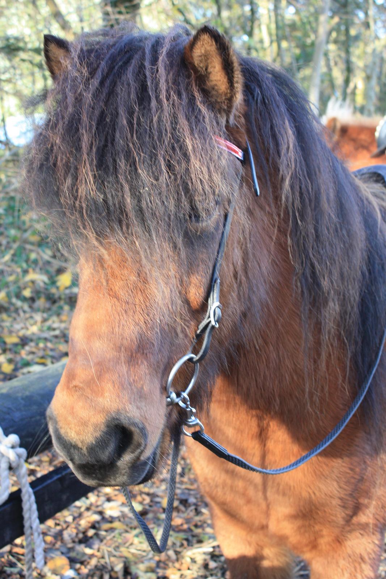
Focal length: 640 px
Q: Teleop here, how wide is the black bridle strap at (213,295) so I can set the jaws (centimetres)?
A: 1.5
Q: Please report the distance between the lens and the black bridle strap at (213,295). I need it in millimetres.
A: 876
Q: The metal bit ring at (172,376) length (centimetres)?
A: 7.7
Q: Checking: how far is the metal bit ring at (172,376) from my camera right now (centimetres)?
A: 84.4
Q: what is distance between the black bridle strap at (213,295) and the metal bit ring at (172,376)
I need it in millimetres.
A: 125
